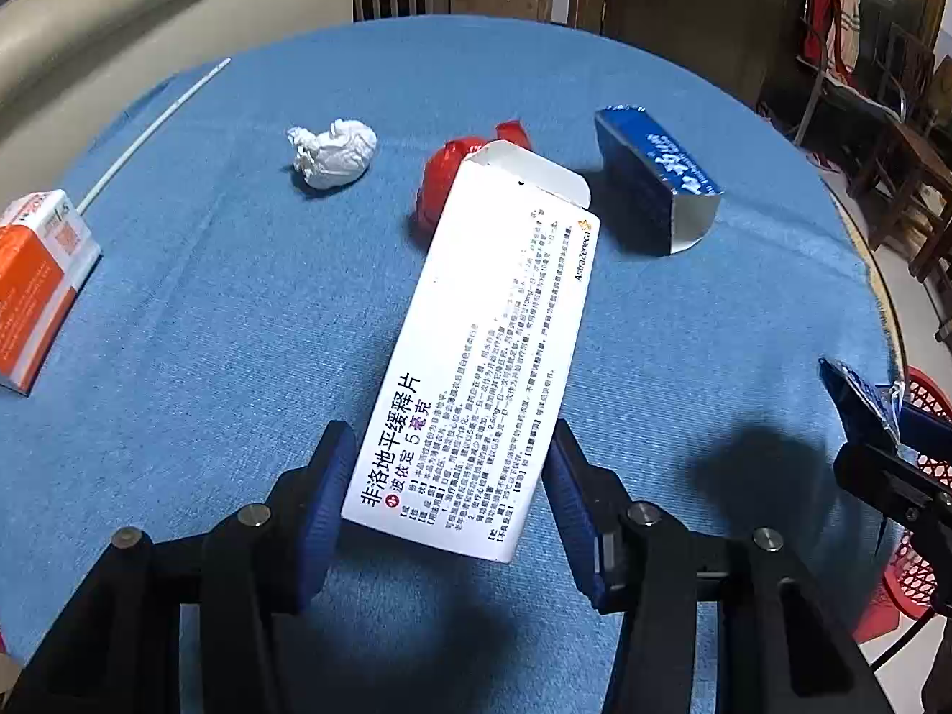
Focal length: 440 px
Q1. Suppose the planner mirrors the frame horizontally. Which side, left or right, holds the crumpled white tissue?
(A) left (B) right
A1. B

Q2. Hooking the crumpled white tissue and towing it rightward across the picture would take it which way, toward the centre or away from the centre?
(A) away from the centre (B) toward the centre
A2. B

